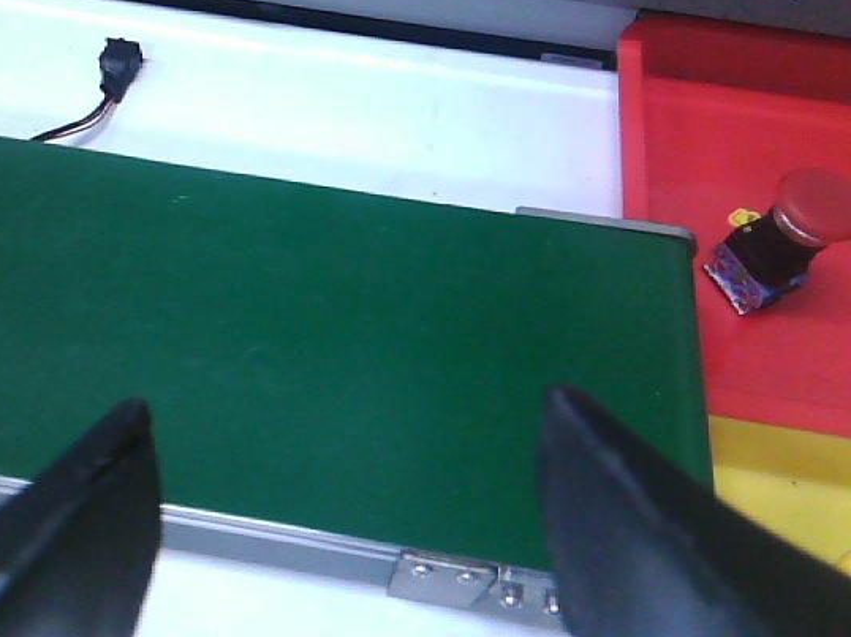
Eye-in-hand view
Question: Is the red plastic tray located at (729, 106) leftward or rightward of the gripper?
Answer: Right, no doubt.

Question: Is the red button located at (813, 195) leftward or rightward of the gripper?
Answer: Right, no doubt.

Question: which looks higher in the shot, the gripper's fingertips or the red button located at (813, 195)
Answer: The red button located at (813, 195) is higher in the shot.

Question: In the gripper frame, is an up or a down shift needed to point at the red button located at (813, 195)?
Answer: Move the gripper down.

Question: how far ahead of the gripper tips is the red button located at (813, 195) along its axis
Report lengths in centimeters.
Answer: Still 23.3 cm.

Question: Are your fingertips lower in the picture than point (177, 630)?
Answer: No.

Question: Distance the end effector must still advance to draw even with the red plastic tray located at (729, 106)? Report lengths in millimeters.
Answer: Close to 380 mm.

